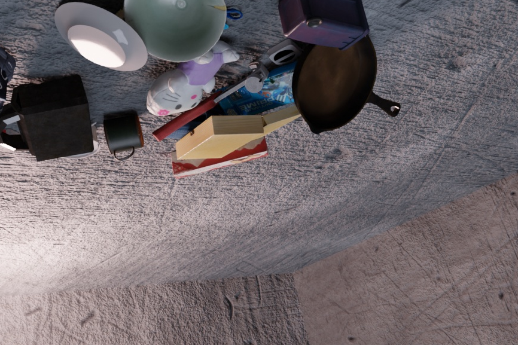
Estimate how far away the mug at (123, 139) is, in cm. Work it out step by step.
Endpoints: (117, 113), (127, 159)
Physical size: about 11.2 cm
Size in the image = sqrt((127 - 117)^2 + (159 - 113)^2) = 47 px
Focal length: about 550 px
Depth = focal length * physical size / size in the image = 550 * 11.2 / 47 = 131.1 cm
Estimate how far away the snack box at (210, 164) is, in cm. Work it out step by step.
Endpoints: (172, 166), (267, 150)
Physical size: about 27.3 cm
Size in the image = sqrt((267 - 172)^2 + (166 - 150)^2) = 96 px
Depth = focal length * physical size / size in the image = 550 * 27.3 / 96 = 156.4 cm
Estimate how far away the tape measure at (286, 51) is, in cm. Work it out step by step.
Endpoints: (270, 60), (297, 44)
Physical size: about 6.9 cm
Size in the image = sqrt((297 - 270)^2 + (60 - 44)^2) = 31 px
Depth = focal length * physical size / size in the image = 550 * 6.9 / 31 = 122.4 cm
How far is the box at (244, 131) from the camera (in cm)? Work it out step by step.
Endpoints: (181, 160), (288, 106)
Physical size: about 28.8 cm
Size in the image = sqrt((288 - 181)^2 + (160 - 106)^2) = 120 px
Depth = focal length * physical size / size in the image = 550 * 28.8 / 120 = 132.0 cm
